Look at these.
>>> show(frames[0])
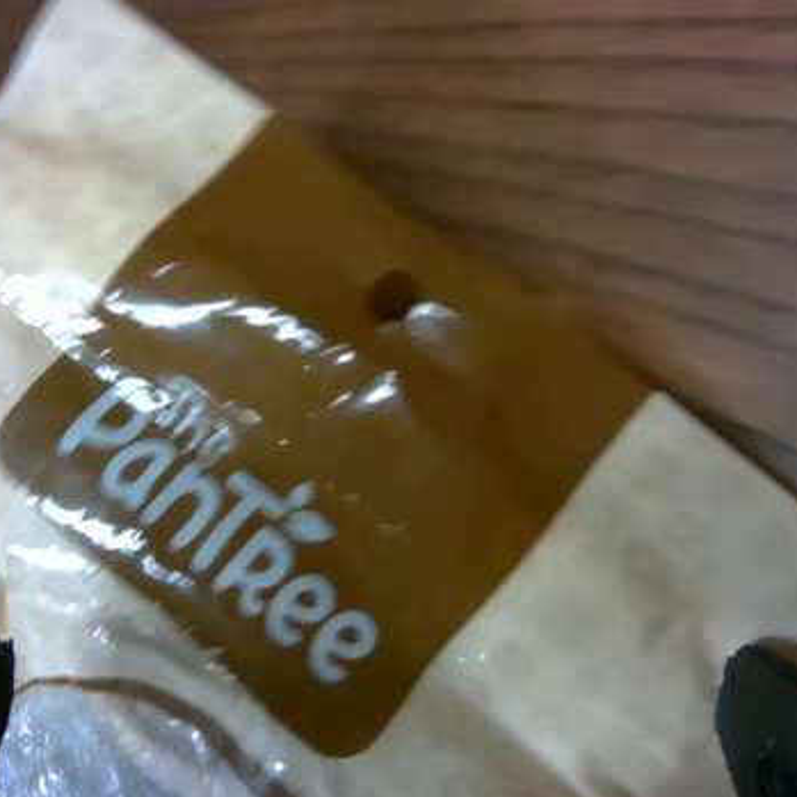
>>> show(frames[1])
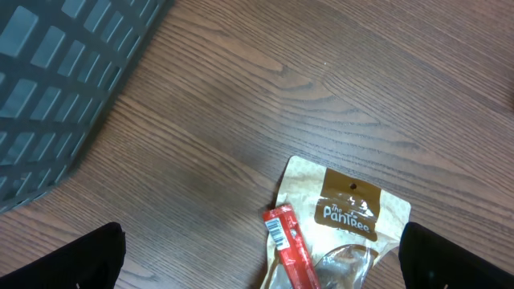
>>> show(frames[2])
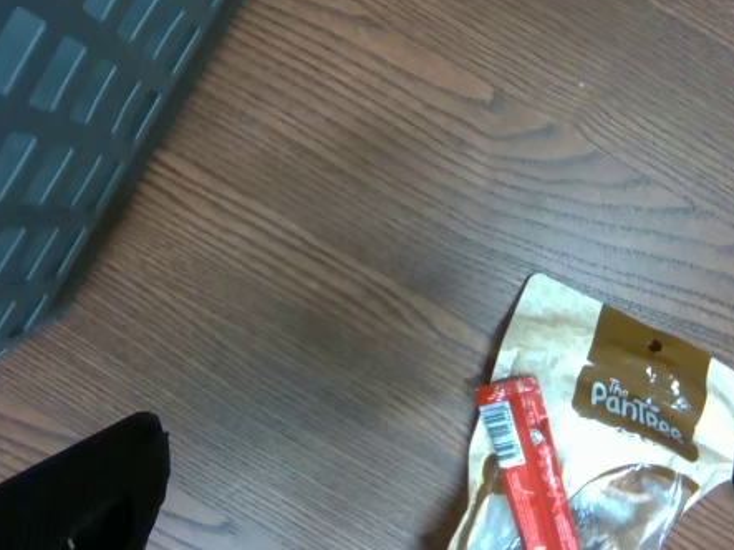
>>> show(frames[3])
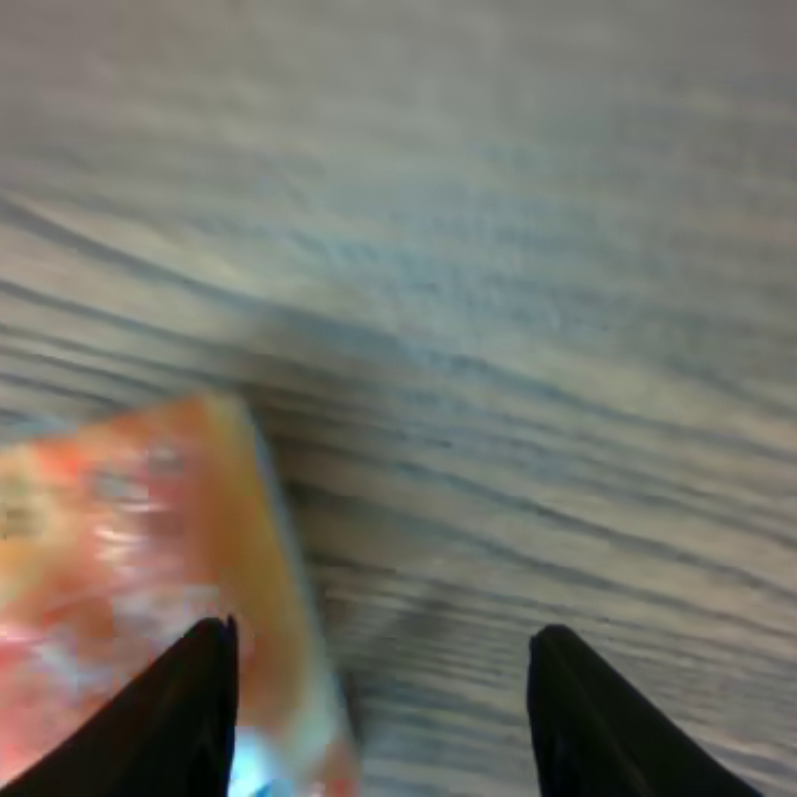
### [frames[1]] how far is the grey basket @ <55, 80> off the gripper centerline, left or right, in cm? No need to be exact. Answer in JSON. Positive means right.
{"right_cm": -14}

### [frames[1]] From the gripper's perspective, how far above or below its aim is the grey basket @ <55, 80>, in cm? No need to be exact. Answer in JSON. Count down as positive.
{"down_cm": -3}

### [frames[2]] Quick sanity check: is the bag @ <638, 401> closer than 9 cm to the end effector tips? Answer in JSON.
{"answer": false}

